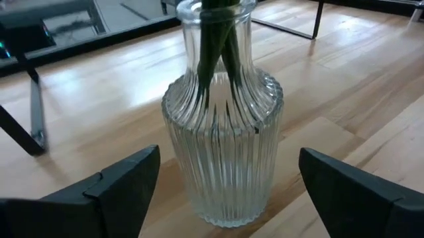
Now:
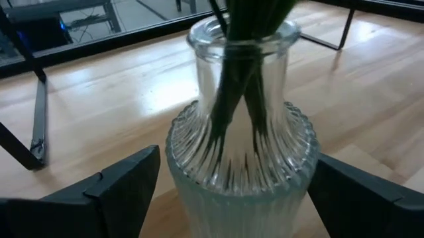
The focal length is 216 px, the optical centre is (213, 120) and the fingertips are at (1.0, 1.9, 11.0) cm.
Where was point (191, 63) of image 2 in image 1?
[177, 56]
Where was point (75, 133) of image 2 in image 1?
[71, 123]
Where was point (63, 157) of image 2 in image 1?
[62, 144]
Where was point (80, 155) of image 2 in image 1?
[77, 141]
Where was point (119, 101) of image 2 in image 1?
[111, 93]
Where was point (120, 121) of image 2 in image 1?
[112, 110]
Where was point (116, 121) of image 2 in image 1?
[109, 110]
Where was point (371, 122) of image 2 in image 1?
[339, 98]
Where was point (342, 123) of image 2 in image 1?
[312, 100]
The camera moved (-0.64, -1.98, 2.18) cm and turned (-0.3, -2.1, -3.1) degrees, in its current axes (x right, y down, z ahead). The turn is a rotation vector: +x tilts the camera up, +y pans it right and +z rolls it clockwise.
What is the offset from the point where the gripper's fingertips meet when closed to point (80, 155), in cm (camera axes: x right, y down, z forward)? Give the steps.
Match in image 1: (77, 141)
Lens distortion: small
Without the rotation = (77, 141) rotated by (0.3, 2.1, 3.1) degrees = (87, 132)
Disparity in y = 132 − 155 = -23 px
Pixels from centre = 132 − 120 = 12 px
Depth = (focal length × move down − pixels from centre × move ahead) ÷ disparity = (216 × (-1.98) − 12 × 2.18) ÷ (-23) = (-427.68 − 26.16) ÷ (-23) = -453.84 ÷ (-23) = 19.7 cm
Right of the camera ≈ -12.3 cm
Down from the camera ≈ 3.2 cm
Offset = (right, down, depth) − fingertips = (-12.3, 3.2, 19.7) − (1.0, 1.9, 11.0) = (-13.3, 1.3, 8.7) cm
If I closed now, would that point be between the fingertips? no
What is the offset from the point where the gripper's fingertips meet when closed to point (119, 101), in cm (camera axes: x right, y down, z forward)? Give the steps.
Match in image 1: (111, 93)
Lens distortion: small
Without the rotation = (111, 93) rotated by (0.3, 2.1, 3.1) degrees = (122, 87)
Disparity in y = 87 − 101 = -14 px
Pixels from centre = 87 − 120 = -33 px
Depth = (focal length × move down − pixels from centre × move ahead) ÷ disparity = (216 × (-1.98) − (-33) × 2.18) ÷ (-14) = (-427.68 − (-71.94)) ÷ (-14) = -355.74 ÷ (-14) = 25.4 cm
Right of the camera = (x − centre x) × depth ÷ focal length = (119 − 213) × 25.4 ÷ 216 = -11.1 cm
Down from the camera = (y − centre y) × depth ÷ focal length = (101 − 120) × 25.4 ÷ 216 = -2.2 cm
Offset = (right, down, depth) − fingertips = (-11.1, -2.2, 25.4) − (1.0, 1.9, 11.0) = (-12.1, -4.1, 14.4) cm
If I closed now, would that point be between the fingertips? no
